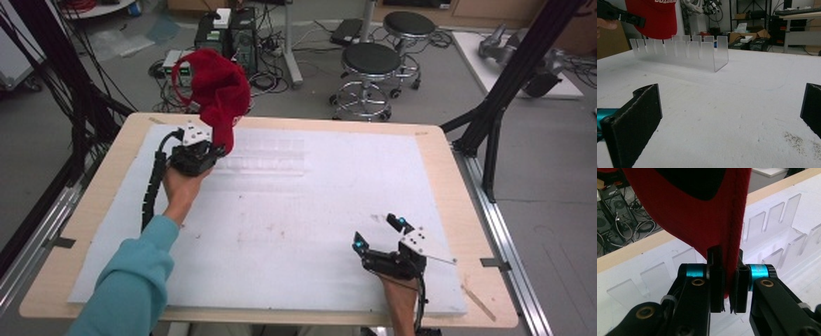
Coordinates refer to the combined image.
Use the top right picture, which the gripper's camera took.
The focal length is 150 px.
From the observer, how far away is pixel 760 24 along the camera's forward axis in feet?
9.375

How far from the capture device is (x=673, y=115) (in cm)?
21.7

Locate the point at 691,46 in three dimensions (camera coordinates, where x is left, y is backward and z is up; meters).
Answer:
(0.039, -0.338, 0.083)

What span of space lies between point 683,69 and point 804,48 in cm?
243.7

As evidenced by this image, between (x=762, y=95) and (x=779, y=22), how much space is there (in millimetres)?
2758

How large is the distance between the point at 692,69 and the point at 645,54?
18.8 centimetres

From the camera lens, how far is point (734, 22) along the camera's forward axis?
3209 millimetres

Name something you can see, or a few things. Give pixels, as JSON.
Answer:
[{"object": "clear acrylic slotted rack", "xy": [681, 50]}]

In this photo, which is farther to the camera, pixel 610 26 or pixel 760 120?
pixel 610 26

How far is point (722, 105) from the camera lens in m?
0.226

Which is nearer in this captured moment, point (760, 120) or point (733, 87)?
point (760, 120)

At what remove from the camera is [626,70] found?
0.410 metres

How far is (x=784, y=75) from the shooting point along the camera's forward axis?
0.945 feet

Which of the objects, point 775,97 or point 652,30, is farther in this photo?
point 652,30

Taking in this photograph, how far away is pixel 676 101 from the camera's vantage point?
0.251 meters

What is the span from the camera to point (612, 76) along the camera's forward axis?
38.2cm

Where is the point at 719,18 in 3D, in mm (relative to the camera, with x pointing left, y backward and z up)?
(-241, -3325, 1438)

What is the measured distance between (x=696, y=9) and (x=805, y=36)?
1.836 meters
